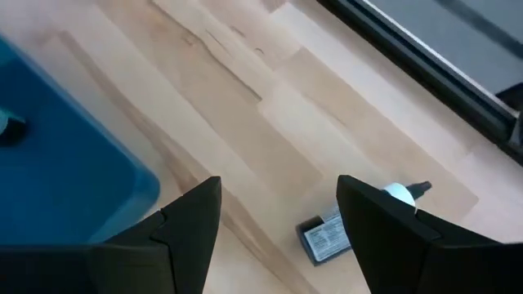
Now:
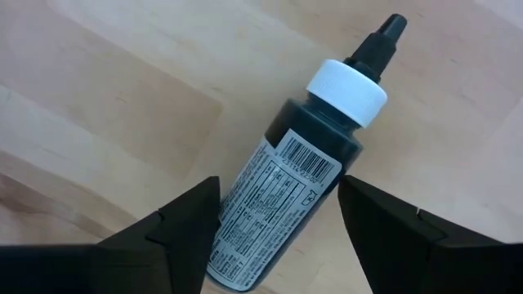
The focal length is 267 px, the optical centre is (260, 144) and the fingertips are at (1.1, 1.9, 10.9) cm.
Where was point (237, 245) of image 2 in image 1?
[330, 235]
